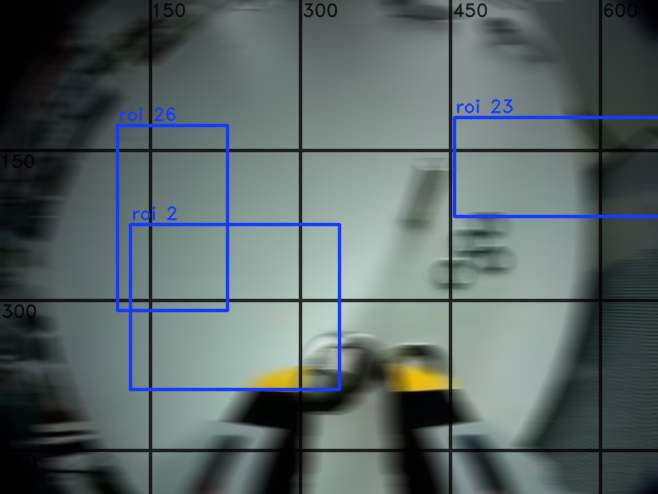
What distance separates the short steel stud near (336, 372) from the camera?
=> It's 72 mm away.
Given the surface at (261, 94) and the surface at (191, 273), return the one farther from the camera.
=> The surface at (261, 94) is farther.
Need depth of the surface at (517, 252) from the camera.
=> Depth: 131 mm.
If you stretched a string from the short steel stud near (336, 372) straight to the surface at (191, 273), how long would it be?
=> They're about 149 mm apart.
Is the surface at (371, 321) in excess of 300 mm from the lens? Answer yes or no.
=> No
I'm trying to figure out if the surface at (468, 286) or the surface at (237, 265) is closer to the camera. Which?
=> It looks like the surface at (468, 286) is nearer.
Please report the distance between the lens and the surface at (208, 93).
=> Around 255 mm.
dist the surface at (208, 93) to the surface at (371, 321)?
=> Best guess: 345 mm.
